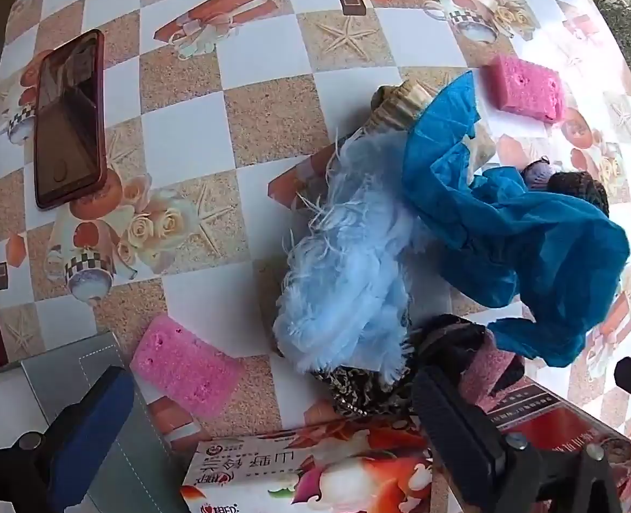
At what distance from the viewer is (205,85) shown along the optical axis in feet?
0.776

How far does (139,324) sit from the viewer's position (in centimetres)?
23.0

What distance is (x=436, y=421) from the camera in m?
0.083

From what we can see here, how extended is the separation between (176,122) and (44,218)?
15.7 cm

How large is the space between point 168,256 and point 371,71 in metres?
0.217

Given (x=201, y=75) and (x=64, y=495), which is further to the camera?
(x=201, y=75)

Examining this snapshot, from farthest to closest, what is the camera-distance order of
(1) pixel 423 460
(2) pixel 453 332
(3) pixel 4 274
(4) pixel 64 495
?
(3) pixel 4 274 > (2) pixel 453 332 > (1) pixel 423 460 > (4) pixel 64 495

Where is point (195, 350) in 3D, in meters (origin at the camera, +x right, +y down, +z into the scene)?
(-0.088, 0.069, 0.228)

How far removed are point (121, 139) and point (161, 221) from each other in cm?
8.7

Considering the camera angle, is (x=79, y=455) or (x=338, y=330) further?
(x=338, y=330)

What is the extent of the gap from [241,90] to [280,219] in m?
0.111

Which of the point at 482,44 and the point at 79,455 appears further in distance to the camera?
the point at 482,44

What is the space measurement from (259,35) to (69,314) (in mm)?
296

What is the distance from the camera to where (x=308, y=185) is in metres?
0.234

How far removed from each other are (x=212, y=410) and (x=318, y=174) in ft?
0.636

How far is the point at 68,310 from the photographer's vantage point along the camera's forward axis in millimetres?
229

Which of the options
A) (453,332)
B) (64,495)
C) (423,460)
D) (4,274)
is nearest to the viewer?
(64,495)

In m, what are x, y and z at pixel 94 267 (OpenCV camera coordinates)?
(-0.181, 0.007, 0.231)

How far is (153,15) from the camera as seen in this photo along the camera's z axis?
238mm

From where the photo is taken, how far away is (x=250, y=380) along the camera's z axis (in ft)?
0.750

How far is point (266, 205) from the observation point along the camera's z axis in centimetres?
23.4

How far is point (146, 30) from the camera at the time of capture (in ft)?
0.779

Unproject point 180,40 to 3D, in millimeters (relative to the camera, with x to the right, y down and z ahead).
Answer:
(-114, -200, 238)
